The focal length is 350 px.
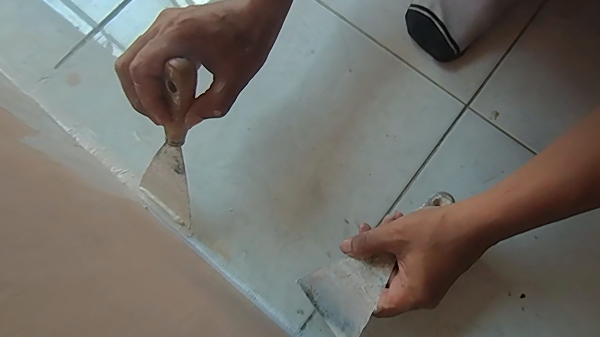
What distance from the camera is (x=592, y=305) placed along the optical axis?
0.344m

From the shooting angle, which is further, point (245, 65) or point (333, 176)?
point (333, 176)

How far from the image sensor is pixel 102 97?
430 millimetres

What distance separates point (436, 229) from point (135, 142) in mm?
333

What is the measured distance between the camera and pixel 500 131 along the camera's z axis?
38.1cm

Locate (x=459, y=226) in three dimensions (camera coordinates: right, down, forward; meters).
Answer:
(0.137, 0.050, 0.294)

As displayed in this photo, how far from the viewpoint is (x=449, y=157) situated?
38.4 cm

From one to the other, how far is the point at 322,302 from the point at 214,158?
7.54 inches

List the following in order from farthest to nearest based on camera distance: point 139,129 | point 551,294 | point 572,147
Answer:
point 139,129, point 551,294, point 572,147

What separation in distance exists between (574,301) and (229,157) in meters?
0.393

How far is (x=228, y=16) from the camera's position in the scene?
279mm

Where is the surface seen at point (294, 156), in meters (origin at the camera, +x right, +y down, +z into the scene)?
(-0.005, -0.014, 0.397)

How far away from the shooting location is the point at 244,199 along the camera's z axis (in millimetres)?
395

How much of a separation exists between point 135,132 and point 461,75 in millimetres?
381

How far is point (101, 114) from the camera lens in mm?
424

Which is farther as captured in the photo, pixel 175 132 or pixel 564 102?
pixel 564 102

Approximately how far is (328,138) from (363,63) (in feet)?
0.334

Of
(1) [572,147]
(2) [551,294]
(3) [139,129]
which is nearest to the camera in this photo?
(1) [572,147]

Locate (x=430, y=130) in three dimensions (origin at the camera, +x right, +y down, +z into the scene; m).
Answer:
(0.150, -0.044, 0.389)

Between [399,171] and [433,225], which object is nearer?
[433,225]

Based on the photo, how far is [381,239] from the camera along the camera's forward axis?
317 millimetres

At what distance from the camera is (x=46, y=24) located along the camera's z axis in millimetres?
448

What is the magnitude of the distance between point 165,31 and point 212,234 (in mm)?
211
